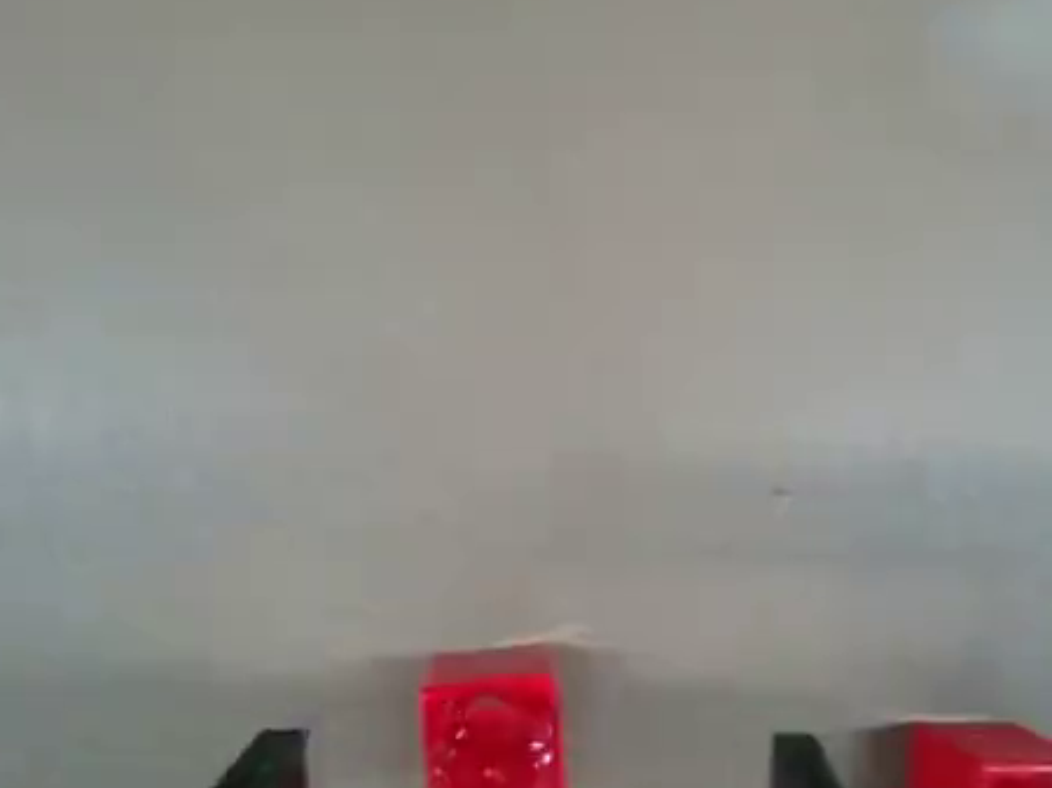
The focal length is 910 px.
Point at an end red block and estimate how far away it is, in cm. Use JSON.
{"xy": [496, 751], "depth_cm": 19.5}
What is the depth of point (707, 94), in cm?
24.5
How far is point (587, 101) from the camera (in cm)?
24.3
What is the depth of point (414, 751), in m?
0.238
